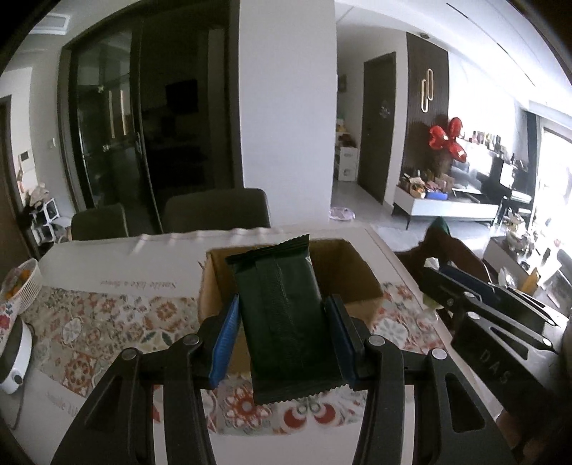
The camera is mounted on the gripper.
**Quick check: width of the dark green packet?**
4.4 cm

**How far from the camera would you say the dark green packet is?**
Somewhere near 10.3 cm.

